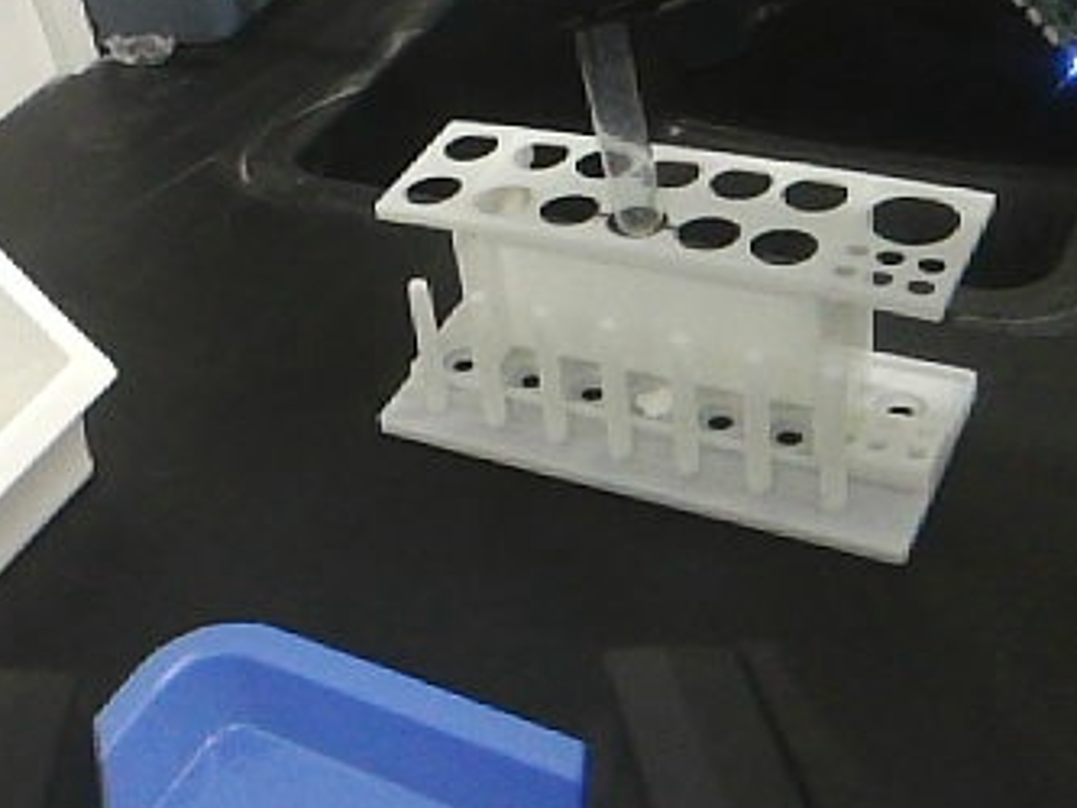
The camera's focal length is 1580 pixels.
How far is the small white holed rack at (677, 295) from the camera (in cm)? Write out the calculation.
Real span ≈ 13.7 cm
Edges: (643, 500), (701, 152)
Span in pixels = √((701 - 643)² + (500 - 152)²) = 353 px
Distance from the camera = focal length · real span / span in pixels = 1580 · 13.7 / 353 = 61.3 cm
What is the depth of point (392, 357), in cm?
71.3
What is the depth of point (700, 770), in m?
0.10
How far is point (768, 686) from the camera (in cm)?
11.4
